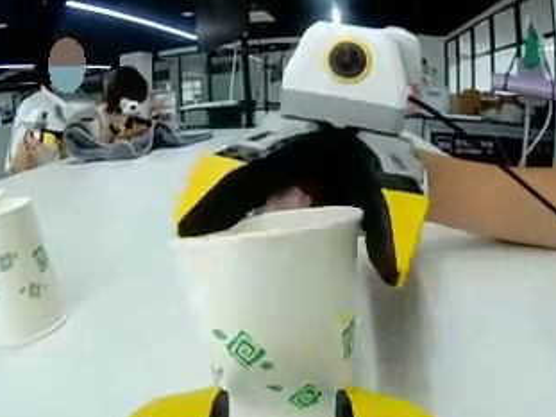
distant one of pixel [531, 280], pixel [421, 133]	pixel [421, 133]
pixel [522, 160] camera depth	2446 mm
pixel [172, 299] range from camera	248 mm
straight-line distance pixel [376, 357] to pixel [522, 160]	2938 mm
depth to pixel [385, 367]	171 mm
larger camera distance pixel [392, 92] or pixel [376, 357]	pixel [392, 92]
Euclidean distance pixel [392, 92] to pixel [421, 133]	2857 mm
